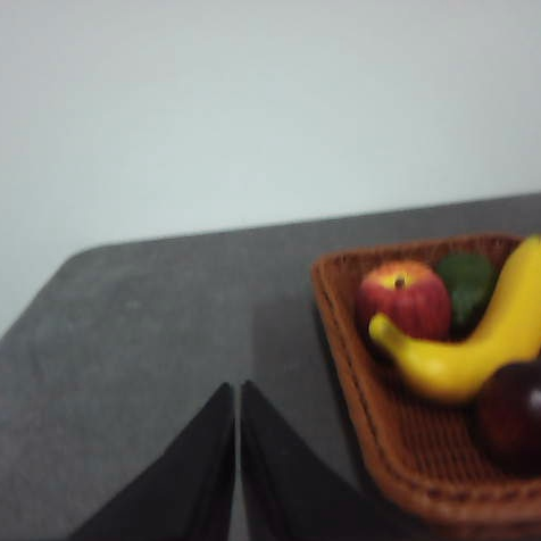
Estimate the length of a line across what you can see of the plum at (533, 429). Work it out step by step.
Actual span ~ 5.8 cm
Opposite edges: (533, 360), (533, 473)
Span in the image = 473 - 360 = 113 px
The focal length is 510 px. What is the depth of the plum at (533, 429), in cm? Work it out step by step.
Distance from the camera = focal length * actual span / span in the image = 510 * 5.8 / 113 = 26.2 cm
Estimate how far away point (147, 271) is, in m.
0.65
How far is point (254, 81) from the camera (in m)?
0.66
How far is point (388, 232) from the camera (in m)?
0.66
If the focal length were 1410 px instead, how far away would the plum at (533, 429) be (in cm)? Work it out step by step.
Distance from the camera = focal length * actual span / span in the image = 1410 * 5.8 / 113 = 72.4 cm
